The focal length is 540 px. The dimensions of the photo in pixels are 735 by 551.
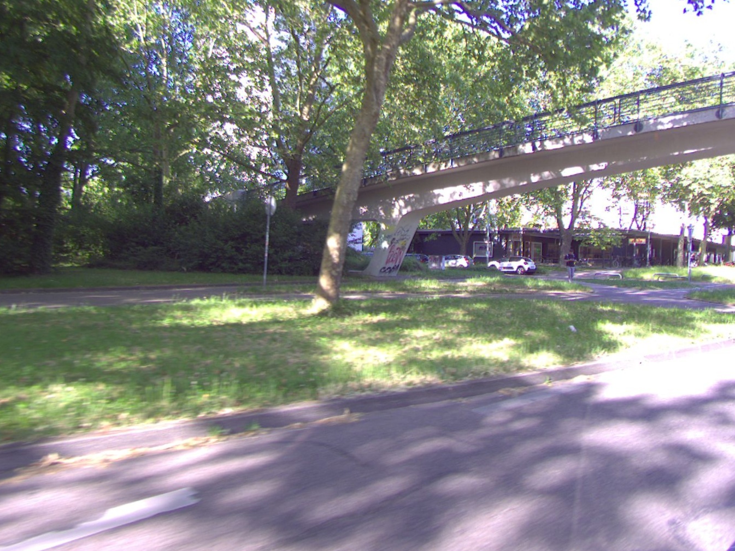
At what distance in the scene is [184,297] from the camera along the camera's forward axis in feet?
44.9

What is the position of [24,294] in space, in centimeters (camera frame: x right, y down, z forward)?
(-839, 46, 1275)

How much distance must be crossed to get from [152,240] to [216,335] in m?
19.8

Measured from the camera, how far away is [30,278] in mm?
14895

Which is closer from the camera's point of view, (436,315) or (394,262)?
(436,315)

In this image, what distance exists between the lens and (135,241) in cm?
2517

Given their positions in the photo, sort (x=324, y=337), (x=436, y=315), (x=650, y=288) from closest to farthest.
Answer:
(x=324, y=337), (x=436, y=315), (x=650, y=288)

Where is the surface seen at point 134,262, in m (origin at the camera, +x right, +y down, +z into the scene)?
(-9.90, -0.54, 22.34)

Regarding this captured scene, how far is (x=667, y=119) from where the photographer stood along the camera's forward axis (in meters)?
16.8

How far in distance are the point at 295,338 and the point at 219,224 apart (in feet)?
51.2

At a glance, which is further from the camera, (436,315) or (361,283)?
(361,283)

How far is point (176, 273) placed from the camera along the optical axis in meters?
18.7

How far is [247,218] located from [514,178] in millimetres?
10827

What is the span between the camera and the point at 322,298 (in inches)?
448

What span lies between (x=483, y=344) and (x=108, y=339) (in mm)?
5381

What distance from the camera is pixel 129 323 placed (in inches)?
344

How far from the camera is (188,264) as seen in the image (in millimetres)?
22320

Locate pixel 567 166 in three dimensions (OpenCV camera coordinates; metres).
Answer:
(7.56, -4.00, 21.11)

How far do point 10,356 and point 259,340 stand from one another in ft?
10.5

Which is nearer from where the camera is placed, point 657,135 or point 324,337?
point 324,337

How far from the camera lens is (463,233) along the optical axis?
55.7 meters

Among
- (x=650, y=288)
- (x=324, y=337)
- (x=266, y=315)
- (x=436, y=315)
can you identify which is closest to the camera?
(x=324, y=337)

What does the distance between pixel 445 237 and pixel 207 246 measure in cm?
4665
